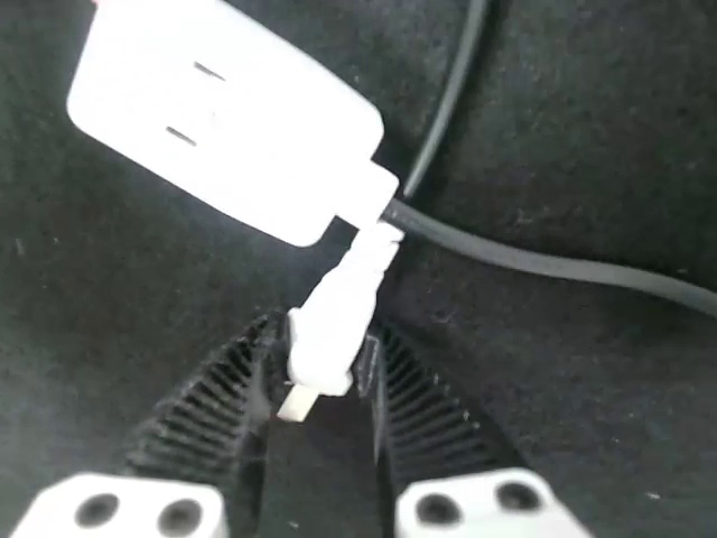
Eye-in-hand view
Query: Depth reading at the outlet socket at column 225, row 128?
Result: 3in
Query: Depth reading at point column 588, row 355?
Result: 5in
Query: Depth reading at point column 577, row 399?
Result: 5in
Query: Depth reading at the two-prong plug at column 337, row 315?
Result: 4in
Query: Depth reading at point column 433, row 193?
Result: 4in
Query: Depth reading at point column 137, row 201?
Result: 4in
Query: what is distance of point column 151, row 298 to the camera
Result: 5in
